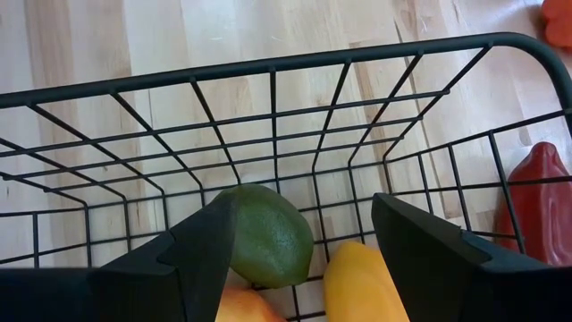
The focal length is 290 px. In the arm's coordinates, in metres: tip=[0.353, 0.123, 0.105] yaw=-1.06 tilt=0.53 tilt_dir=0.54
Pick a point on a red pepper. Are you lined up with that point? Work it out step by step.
Red pepper: at (541, 200)
Where the gripper would land: (300, 207)
Error right in the image ~ 0.165 m
Error up in the image ~ 0.005 m
Image right, in the arm's axes = (cos(yaw), sin(yaw)) = (cos(-1.06), sin(-1.06)) = (0.489, -0.872)
Image up, in the arm's axes = (-sin(yaw), cos(yaw)) = (0.872, 0.489)
Move = error right * image right + error up * image up = 0.165 * (0.489, -0.872) + 0.005 * (0.872, 0.489) = (0.085, -0.141) m
Goal = tip + move = (0.353, 0.123) + (0.085, -0.141) = (0.438, -0.018) m
Distance to move = sqrt(0.085**2 + (-0.141)**2) = 0.165 m
Lined up (within 0.02 m)? 0.165 >= 0.02, so no
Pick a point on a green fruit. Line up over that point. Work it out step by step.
Green fruit: at (273, 249)
Where the gripper would land: (300, 207)
Error right in the image ~ -0.017 m
Error up in the image ~ -0.024 m
Image right, in the arm's axes = (cos(yaw), sin(yaw)) = (cos(-1.06), sin(-1.06)) = (0.489, -0.872)
Image up, in the arm's axes = (-sin(yaw), cos(yaw)) = (0.872, 0.489)
Move = error right * image right + error up * image up = -0.017 * (0.489, -0.872) + (-0.024) * (0.872, 0.489) = (-0.029, 0.003) m
Goal = tip + move = (0.353, 0.123) + (-0.029, 0.003) = (0.324, 0.126) m
Distance to move = sqrt((-0.029)**2 + 0.003**2) = 0.029 m
Lined up already (within 0.02 m)? 0.029 >= 0.02, so no
